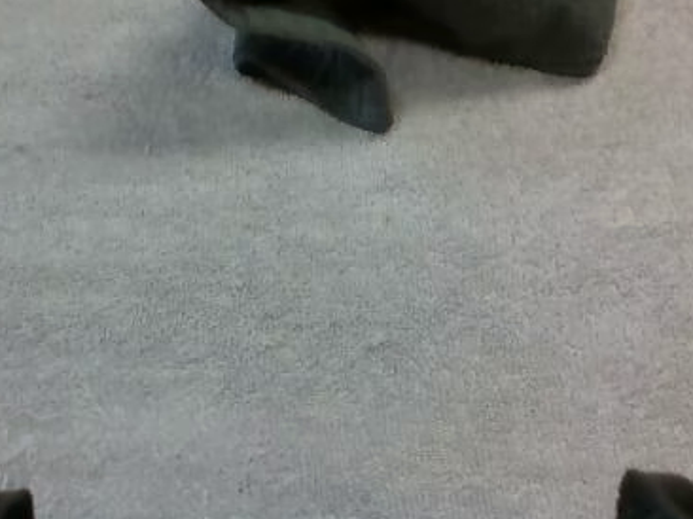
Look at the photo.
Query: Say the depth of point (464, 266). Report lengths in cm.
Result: The depth is 45.1 centimetres.
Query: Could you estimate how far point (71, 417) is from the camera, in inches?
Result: About 15.9 inches from the camera.
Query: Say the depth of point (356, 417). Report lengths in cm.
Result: Depth: 40.0 centimetres.
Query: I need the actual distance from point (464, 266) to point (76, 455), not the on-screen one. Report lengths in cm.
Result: About 16.4 centimetres, straight-line.
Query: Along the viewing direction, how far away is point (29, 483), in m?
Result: 0.385 metres or so.
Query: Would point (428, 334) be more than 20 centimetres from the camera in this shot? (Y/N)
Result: Y.
